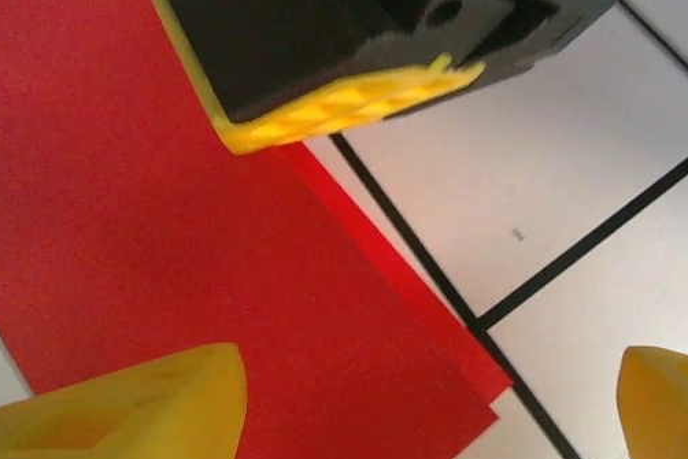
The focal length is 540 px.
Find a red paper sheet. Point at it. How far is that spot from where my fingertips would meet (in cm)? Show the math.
Where the fingertips would meet: pixel (430, 373), depth ≈ 9.4 cm
Red paper sheet: pixel (143, 244), depth ≈ 15.4 cm
Ahead = object depth - fingertip depth = 15.4 - 9.4 = 6.0 cm
Right of the fingertips ≈ -8.1 cm
Down from the fingertips ≈ -1.5 cm
Distance = sqrt(ahead^2 + right^2 + down^2) = sqrt(6.0^2 + (-8.1)^2 + (-1.5)^2) = 10.2 cm
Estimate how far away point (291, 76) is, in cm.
8.0
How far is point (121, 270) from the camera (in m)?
0.15
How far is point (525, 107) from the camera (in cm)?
16.4
